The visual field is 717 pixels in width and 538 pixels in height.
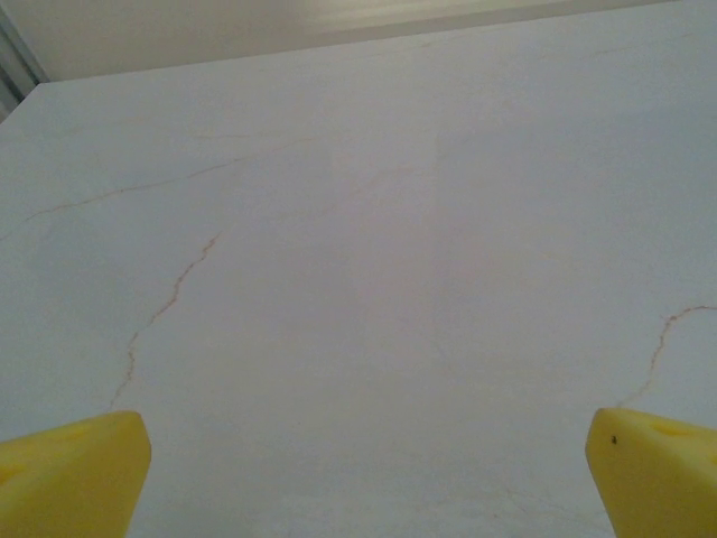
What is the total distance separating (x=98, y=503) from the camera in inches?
3.06

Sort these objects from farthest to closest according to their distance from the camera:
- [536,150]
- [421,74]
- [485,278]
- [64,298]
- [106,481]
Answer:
[421,74] > [536,150] > [64,298] > [485,278] > [106,481]

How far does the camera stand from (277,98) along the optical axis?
33.0cm

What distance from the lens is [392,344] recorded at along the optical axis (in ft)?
0.610

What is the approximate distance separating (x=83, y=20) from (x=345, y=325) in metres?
0.379

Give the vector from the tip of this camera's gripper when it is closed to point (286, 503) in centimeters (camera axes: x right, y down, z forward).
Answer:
(-2.7, 4.6, 5.7)

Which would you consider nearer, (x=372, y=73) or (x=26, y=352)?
(x=26, y=352)

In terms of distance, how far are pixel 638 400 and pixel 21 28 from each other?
1.709ft

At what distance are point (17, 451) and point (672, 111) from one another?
339 mm

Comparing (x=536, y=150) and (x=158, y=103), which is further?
(x=158, y=103)

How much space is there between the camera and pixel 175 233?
24.6 cm

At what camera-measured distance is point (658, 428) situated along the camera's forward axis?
0.078m

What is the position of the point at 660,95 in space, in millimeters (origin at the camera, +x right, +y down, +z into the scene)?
(192, -110, 278)

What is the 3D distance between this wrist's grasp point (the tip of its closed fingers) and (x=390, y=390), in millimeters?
81

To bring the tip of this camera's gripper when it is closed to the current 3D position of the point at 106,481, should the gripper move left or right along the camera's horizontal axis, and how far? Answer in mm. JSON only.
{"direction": "left", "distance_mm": 48}

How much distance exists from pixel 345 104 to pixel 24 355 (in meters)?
0.241

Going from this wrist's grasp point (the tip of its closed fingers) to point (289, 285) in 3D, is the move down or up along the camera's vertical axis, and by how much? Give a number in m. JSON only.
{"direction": "up", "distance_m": 0.027}

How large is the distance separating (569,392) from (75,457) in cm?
15.6

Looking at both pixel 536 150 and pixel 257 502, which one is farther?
pixel 536 150

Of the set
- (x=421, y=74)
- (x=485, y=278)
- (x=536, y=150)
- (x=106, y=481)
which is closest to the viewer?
(x=106, y=481)

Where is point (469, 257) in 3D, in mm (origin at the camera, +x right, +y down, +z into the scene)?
(53, -5, 210)

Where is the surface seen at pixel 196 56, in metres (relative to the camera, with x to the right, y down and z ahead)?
(-0.149, -0.194, 0.401)

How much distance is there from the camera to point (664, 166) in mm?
235

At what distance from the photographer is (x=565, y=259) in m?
0.203

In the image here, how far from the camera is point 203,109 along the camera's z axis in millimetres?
333

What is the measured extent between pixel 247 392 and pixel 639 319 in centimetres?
16.4

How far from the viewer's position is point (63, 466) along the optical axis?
6.9 centimetres
